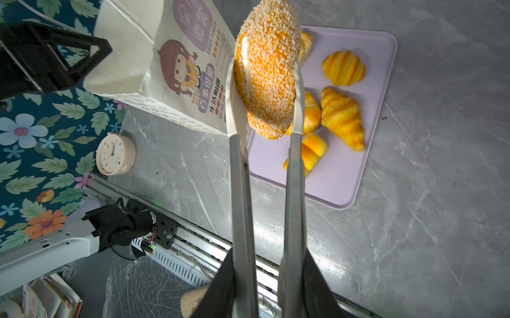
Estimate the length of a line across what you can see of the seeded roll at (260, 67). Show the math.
Physical size ~ 4.9 cm
Edge pixels: (234, 65), (294, 71)
Size in the image = sqrt((294 - 234)**2 + (71 - 65)**2) = 60 px
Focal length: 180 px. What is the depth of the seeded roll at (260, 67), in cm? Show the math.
Distance = focal length * physical size / size in the image = 180 * 4.9 / 60 = 14.7 cm
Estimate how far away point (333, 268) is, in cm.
38.1
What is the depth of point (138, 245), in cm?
52.0
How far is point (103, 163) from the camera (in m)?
0.576
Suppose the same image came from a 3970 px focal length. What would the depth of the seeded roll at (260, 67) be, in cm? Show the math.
Distance = focal length * physical size / size in the image = 3970 * 4.9 / 60 = 324.2 cm
